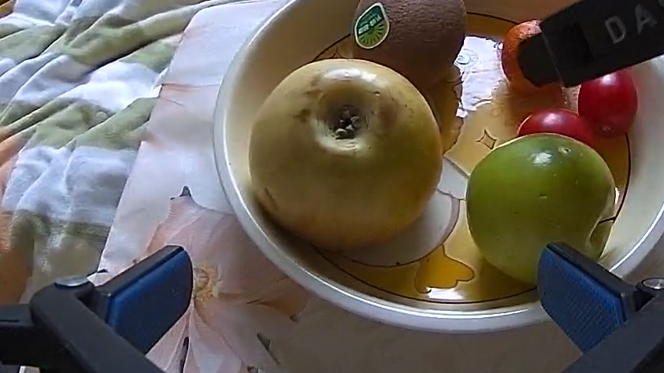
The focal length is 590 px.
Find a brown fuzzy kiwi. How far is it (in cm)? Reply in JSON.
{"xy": [423, 25], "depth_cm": 25.1}
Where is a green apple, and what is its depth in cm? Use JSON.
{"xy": [541, 188], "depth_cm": 18.4}
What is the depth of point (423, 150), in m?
0.20
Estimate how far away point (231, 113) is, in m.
0.24
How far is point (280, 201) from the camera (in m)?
0.20
